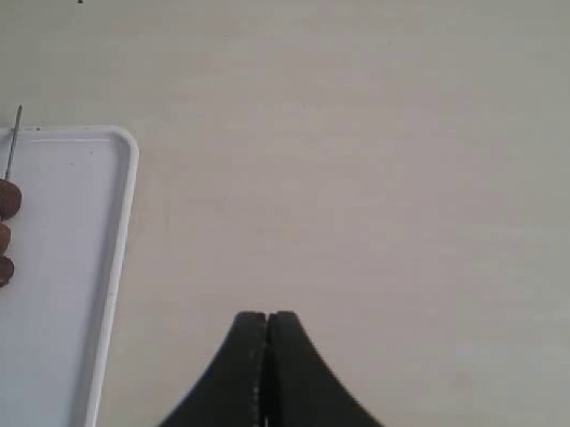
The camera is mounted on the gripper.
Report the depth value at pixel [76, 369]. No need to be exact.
0.34 m
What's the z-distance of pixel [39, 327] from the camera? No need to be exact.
0.35 m
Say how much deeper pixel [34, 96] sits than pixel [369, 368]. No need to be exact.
0.12 m
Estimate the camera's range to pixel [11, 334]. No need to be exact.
0.35 m
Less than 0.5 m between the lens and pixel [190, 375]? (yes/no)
yes
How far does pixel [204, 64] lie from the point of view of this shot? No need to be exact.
0.47 m
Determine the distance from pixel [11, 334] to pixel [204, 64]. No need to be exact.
0.27 m
